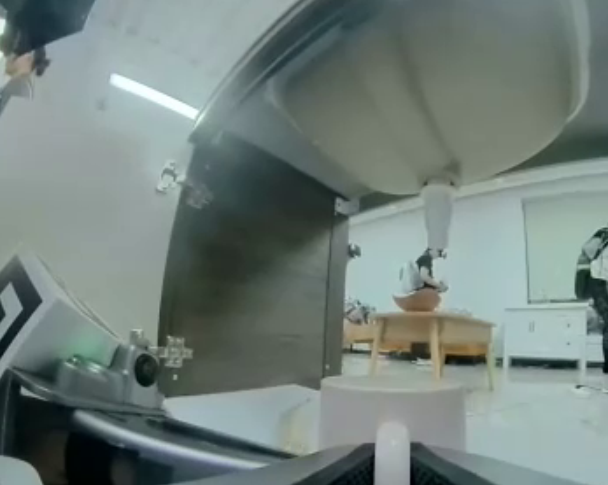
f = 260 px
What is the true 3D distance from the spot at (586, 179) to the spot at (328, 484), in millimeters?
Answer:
It comes to 4732 mm.
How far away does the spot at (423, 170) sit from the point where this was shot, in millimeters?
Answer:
The camera is 368 mm from the spot at (423, 170).
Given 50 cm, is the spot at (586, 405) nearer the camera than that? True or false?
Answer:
False.
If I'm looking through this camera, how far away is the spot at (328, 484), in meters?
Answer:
0.06 m or so.
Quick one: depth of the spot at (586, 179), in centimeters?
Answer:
251 cm.
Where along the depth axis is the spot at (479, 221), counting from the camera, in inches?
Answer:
143 in or so.
